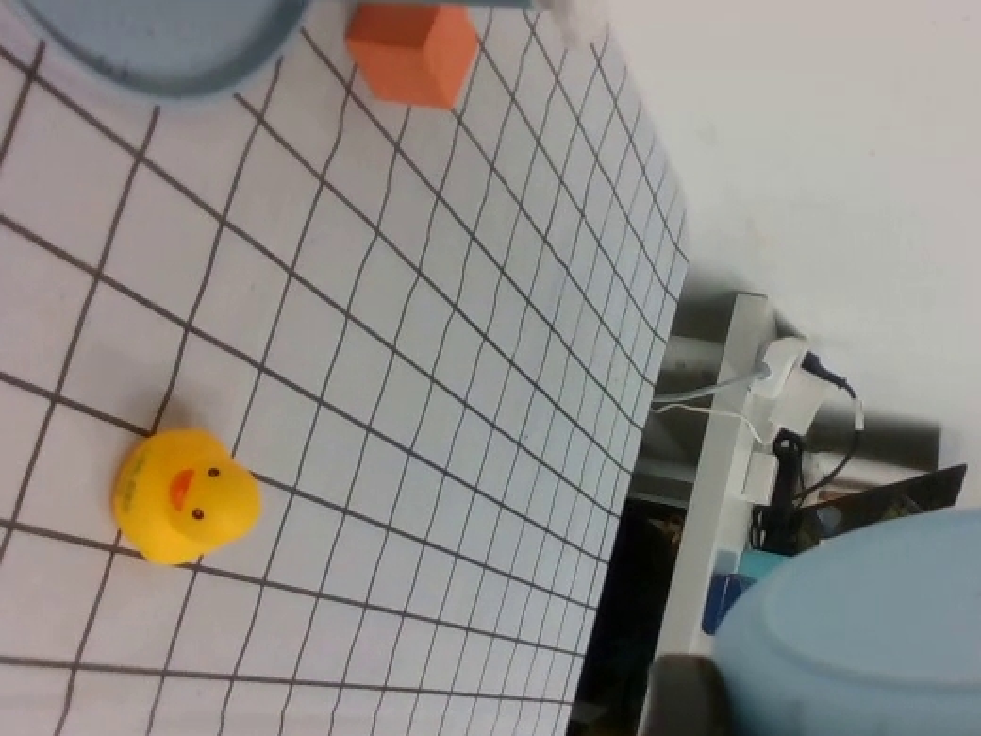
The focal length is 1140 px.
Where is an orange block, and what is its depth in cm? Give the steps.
Location: (412, 53)
Edges: (351, 54), (473, 58)
Apparent size = √((473 - 351)² + (58 - 54)²) = 122 px
Real size ≈ 5.6 cm
Depth = focal length × real size / apparent size = 1140 × 5.6 / 122 = 52.3 cm
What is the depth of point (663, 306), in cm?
95.0
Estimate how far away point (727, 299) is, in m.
1.12
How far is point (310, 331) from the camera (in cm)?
49.0
